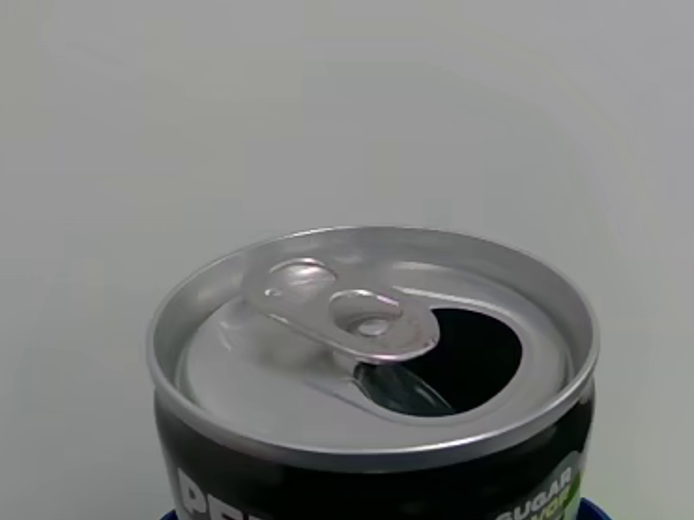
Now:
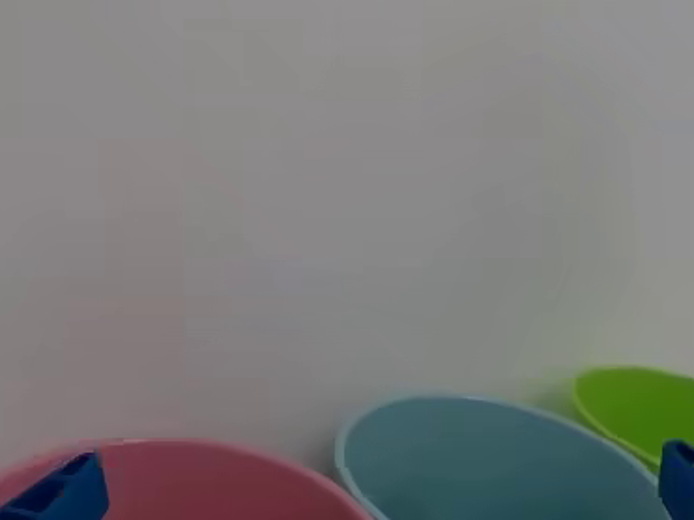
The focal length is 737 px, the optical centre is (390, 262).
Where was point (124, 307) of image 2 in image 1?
out of view
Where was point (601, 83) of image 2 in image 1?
[543, 141]
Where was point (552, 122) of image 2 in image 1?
[467, 222]
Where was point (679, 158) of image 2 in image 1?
[683, 224]
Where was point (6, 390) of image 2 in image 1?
out of view
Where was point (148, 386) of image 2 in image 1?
out of view
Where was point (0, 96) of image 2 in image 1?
out of view
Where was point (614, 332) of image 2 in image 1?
[614, 488]
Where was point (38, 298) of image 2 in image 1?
out of view
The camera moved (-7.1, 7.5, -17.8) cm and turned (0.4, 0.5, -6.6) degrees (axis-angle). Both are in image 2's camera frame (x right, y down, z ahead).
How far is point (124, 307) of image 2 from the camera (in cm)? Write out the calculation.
Match in image 1: out of view, so can't triangulate
Estimated depth ≈ 32.9 cm
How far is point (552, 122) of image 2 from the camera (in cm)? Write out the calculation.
Match in image 1: (467, 222)
Lens distortion: small
Without the rotation = (467, 222) rotated by (-0.4, -0.5, 6.6) degrees = (464, 236)
Disparity in y = 236 - 122 = 114 px
Pixels from centre = 236 - 262 = -26 px
Depth = (focal length * move down - pixels from centre * move ahead) / disparity = (737 * 7.5 - (-26) * (-17.8)) / 114 = (5527.5 - 462.8) / 114 = 5064.7 / 114 = 44.4 cm
